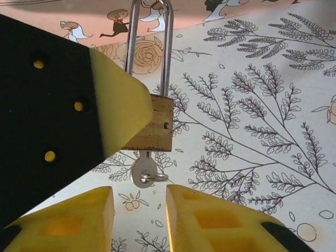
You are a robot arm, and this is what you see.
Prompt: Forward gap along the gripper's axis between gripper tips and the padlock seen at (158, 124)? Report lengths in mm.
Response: 26 millimeters

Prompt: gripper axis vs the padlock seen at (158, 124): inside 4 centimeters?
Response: Yes

